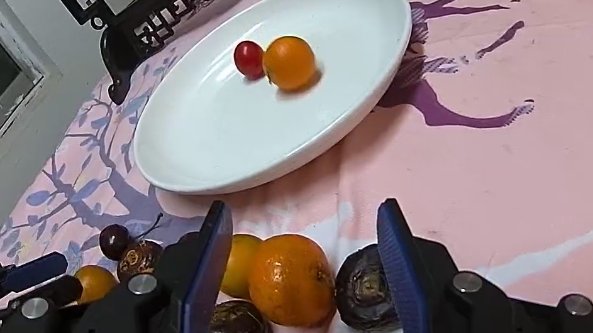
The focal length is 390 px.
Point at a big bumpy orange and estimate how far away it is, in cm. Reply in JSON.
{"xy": [292, 279], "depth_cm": 15.6}
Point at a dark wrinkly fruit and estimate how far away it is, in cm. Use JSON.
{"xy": [366, 296], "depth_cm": 15.0}
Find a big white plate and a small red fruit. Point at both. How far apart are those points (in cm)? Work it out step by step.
Big white plate: pixel (375, 15), depth ≈ 31.7 cm
Small red fruit: pixel (248, 58), depth ≈ 33.9 cm
Gap in the image plane ≈ 11.5 cm
Depth gap = 33.9 - 31.7 = 2.2 cm
Distance = √(gap in the image plane² + depth gap²) = √(11.5² + 2.2²) = 11.7 cm
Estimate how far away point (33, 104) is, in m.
1.133
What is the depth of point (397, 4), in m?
0.284
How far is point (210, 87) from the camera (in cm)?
38.3
